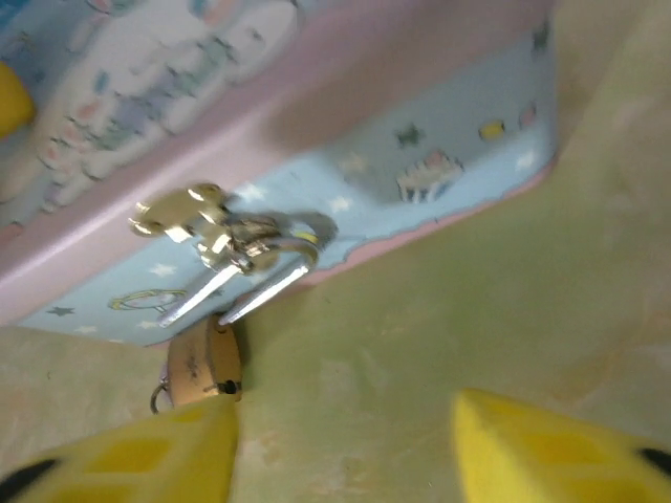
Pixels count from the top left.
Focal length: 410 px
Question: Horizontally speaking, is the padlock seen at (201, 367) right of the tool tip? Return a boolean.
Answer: False

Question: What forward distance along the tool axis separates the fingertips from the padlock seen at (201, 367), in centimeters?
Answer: 3.8 centimeters

